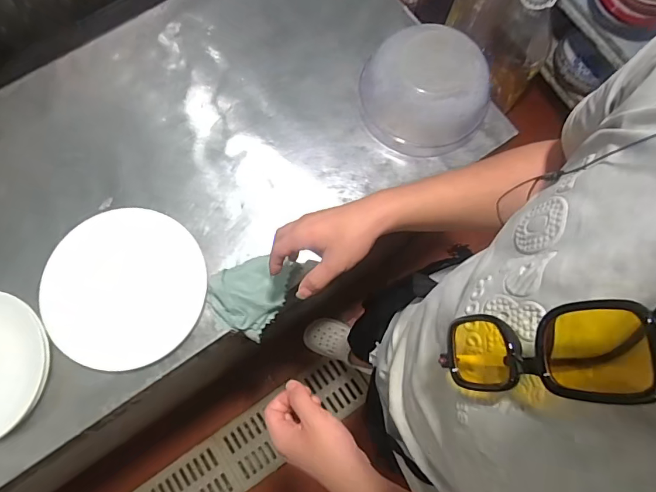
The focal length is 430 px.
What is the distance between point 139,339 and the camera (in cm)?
64.5

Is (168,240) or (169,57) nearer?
(168,240)

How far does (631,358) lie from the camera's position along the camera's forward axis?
0.195 m

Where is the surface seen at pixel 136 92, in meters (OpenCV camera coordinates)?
(-0.358, -0.285, 0.790)

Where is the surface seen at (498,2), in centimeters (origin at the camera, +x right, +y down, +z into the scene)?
(55.7, -79.9, 144.2)

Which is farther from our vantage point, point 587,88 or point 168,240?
point 587,88

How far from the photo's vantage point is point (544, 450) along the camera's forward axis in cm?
22.4

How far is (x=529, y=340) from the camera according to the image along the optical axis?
0.866ft

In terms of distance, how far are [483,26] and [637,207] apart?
149.6cm

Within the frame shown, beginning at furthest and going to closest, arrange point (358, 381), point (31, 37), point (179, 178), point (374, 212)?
1. point (31, 37)
2. point (358, 381)
3. point (179, 178)
4. point (374, 212)

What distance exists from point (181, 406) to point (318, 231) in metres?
1.132

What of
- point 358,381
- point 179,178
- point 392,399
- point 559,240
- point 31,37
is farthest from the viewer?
point 31,37

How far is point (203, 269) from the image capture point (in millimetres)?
677

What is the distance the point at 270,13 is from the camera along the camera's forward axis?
0.831 metres

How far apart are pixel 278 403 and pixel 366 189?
0.389 meters

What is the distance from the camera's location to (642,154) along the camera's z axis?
0.244 meters

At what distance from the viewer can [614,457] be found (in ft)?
0.642

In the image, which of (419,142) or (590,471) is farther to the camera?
(419,142)

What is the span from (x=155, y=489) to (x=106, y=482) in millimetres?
153

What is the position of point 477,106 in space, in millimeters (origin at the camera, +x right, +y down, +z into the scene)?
(235, -220, 691)

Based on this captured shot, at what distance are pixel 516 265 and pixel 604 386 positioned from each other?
0.317ft

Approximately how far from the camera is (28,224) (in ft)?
2.192

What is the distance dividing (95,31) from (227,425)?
66.88 inches
